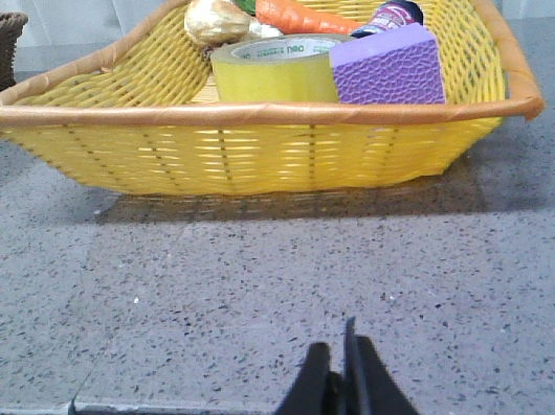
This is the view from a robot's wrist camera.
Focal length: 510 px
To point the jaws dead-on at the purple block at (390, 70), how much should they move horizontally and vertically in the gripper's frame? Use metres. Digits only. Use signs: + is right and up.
[0.03, 0.06]

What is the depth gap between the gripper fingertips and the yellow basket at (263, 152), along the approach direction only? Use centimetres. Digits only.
18

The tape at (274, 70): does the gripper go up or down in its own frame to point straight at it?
up

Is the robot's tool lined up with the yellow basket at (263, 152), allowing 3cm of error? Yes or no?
no

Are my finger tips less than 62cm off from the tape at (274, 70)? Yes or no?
yes

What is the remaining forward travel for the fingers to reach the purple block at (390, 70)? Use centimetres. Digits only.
20

